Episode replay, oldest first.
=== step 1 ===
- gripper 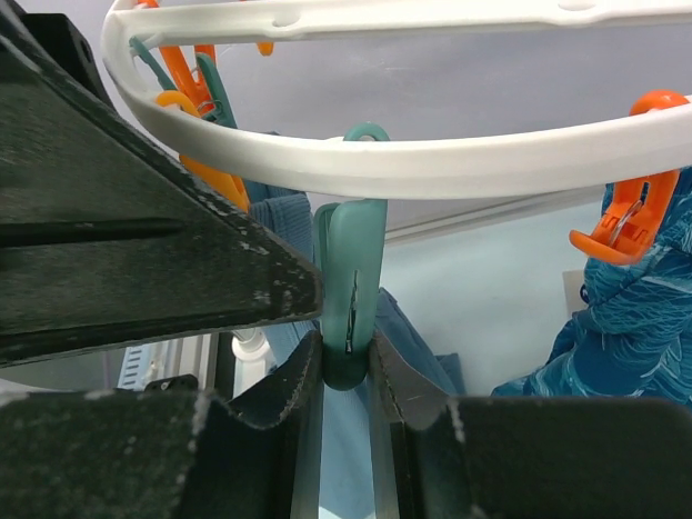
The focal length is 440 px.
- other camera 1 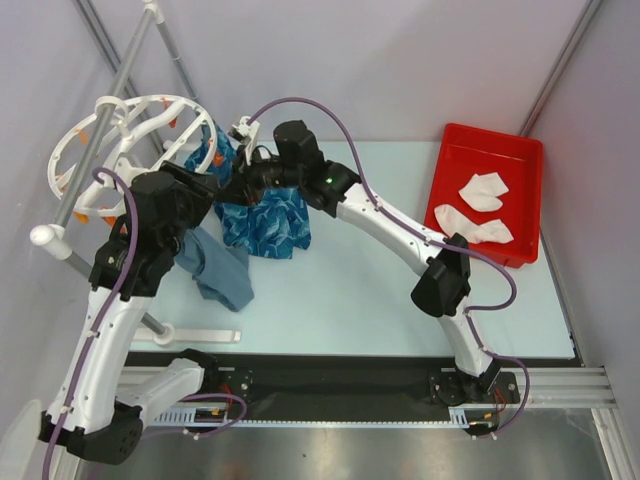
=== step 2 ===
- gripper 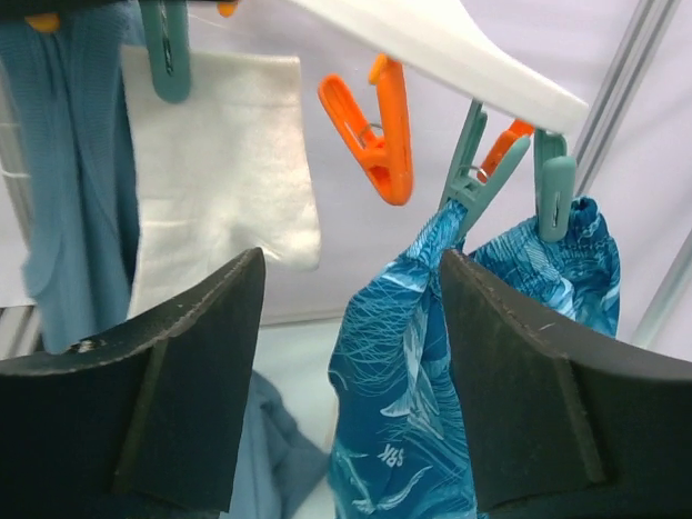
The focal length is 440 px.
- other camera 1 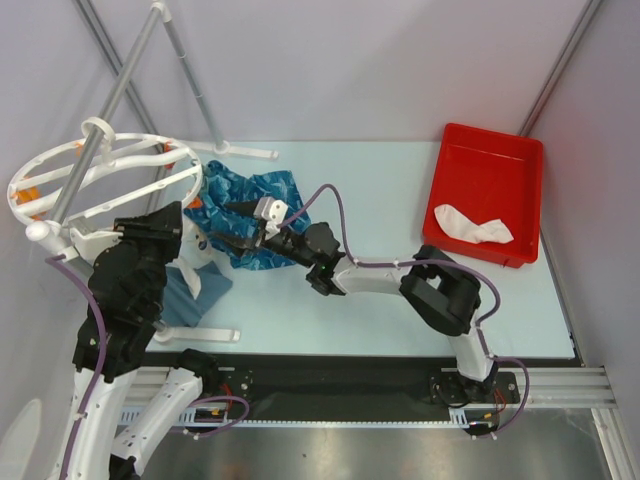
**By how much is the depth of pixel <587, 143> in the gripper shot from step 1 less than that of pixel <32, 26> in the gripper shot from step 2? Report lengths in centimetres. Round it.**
5

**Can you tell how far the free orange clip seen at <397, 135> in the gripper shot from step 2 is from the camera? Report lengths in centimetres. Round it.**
18

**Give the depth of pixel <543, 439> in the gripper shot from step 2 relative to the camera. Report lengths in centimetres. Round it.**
7

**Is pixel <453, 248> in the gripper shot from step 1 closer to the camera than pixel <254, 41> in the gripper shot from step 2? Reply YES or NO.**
NO.

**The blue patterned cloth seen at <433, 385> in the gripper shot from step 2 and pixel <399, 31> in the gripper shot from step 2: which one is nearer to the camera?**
pixel <399, 31> in the gripper shot from step 2

